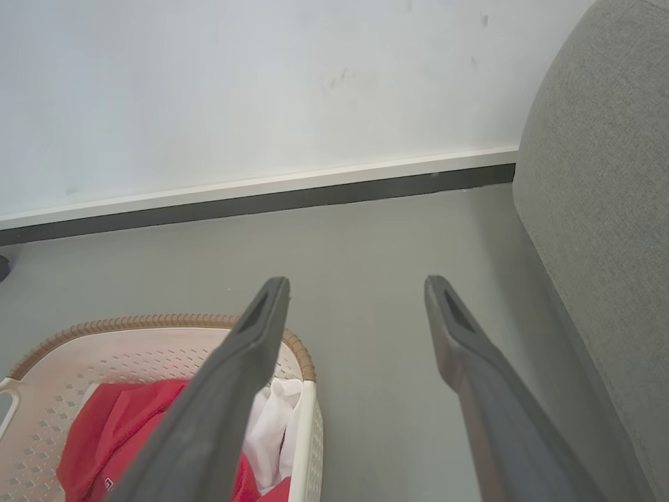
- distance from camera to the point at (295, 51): 45.2cm
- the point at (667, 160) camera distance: 17.8cm
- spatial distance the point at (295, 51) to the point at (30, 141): 44.6cm
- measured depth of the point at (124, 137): 55.5cm
